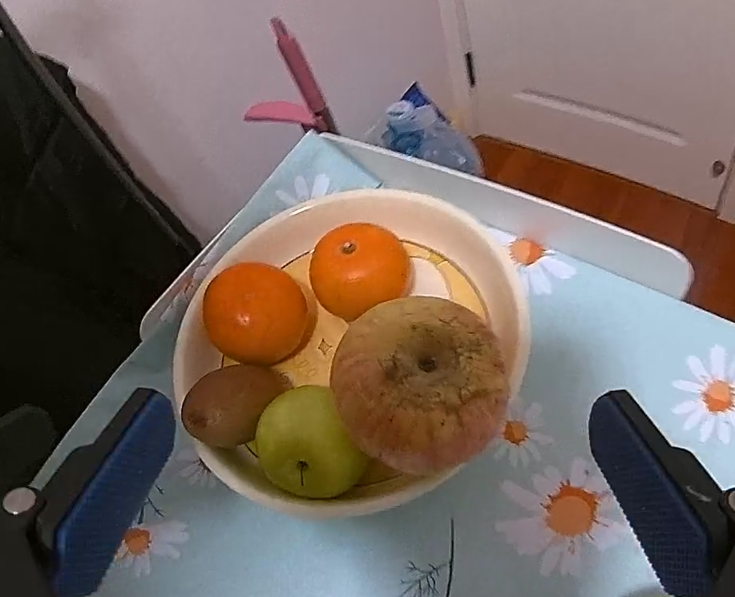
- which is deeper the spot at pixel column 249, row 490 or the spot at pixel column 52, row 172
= spot at pixel column 52, row 172
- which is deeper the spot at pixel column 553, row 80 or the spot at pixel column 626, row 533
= spot at pixel column 553, row 80
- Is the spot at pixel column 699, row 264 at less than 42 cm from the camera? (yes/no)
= No
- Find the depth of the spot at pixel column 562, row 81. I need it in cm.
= 109.7
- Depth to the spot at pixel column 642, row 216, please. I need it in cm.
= 114.4
